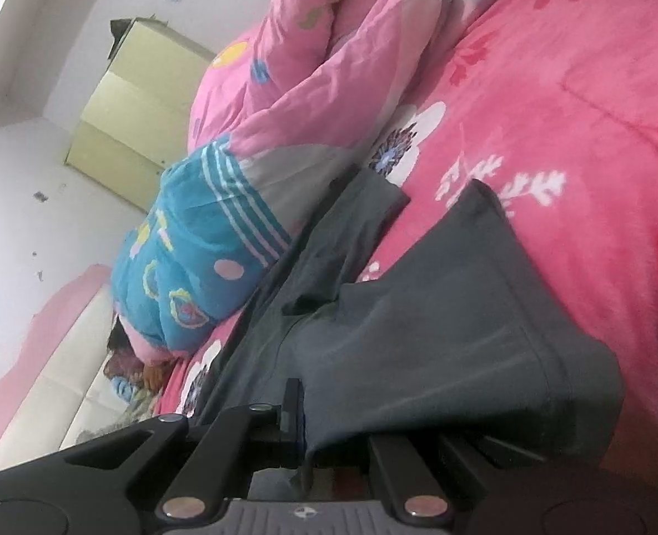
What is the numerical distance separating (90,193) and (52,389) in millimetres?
1430

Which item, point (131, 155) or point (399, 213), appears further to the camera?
point (131, 155)

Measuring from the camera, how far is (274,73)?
0.730 meters

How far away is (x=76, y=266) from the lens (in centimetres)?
173.1

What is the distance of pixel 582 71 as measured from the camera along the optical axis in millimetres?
266

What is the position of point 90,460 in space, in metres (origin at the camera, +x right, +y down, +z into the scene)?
(-0.044, 0.036, 0.063)

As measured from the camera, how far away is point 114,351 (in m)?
1.333

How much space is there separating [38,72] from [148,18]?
3.495ft

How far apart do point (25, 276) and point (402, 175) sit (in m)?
1.748

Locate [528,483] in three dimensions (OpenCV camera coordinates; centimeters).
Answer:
(3.4, 3.5, 5.7)

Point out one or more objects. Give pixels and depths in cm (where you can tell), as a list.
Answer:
- quilt [197,253]: 76.3 cm
- shorts [448,329]
- wardrobe [131,129]: 211.7 cm

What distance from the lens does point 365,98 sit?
1.917 feet

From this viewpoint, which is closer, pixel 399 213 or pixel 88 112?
pixel 399 213

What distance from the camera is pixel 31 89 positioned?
2.336 m

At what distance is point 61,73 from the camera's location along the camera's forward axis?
2.287 metres

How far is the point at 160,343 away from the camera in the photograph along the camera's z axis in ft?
3.562

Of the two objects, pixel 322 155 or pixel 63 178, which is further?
pixel 63 178

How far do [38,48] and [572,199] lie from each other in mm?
3355
